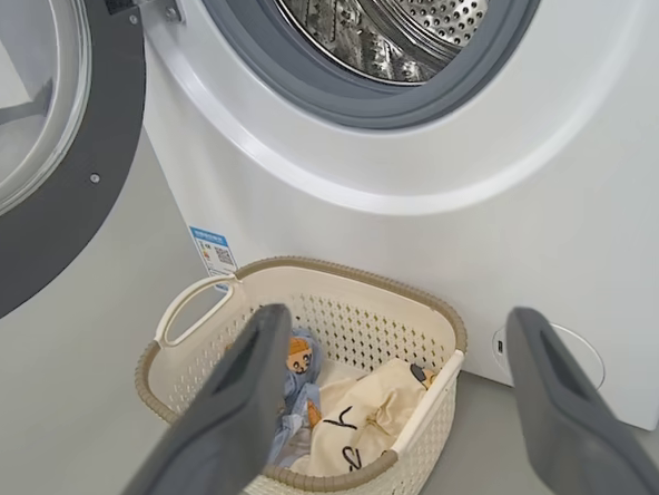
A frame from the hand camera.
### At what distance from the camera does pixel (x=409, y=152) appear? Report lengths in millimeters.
It's about 463 mm away.

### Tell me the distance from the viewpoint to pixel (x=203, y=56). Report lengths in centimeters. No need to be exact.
Estimated at 53 cm.

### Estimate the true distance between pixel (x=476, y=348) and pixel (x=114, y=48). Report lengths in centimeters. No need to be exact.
43 cm

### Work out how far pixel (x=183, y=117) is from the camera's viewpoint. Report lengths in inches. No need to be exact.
Estimated at 23 in.

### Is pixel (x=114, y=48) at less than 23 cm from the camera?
No

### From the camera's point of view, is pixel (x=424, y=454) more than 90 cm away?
No

